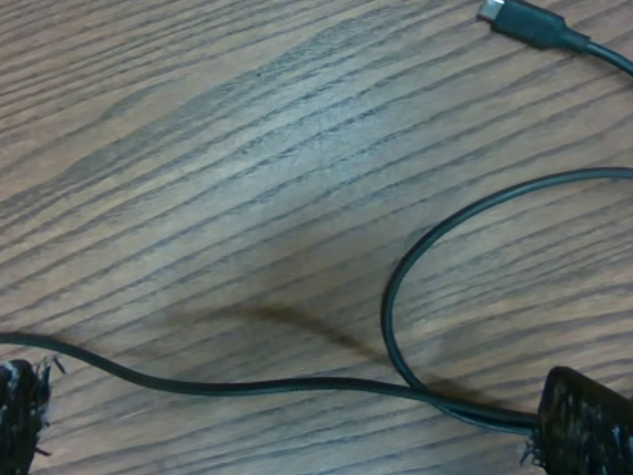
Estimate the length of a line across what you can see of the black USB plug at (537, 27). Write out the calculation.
Actual size ≈ 4.1 cm
Opposite edges: (482, 5), (584, 46)
Size in the image = sqrt((584 - 482)^2 + (46 - 5)^2) = 110 px
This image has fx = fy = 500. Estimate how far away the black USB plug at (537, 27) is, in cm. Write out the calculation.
Distance from the camera = focal length * actual size / size in the image = 500 * 4.1 / 110 = 18.6 cm
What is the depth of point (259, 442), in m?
0.187
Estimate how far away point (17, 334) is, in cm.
19.2
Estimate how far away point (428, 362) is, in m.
0.186
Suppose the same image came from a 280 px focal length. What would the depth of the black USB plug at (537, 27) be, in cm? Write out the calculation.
Distance from the camera = focal length * actual size / size in the image = 280 * 4.1 / 110 = 10.4 cm
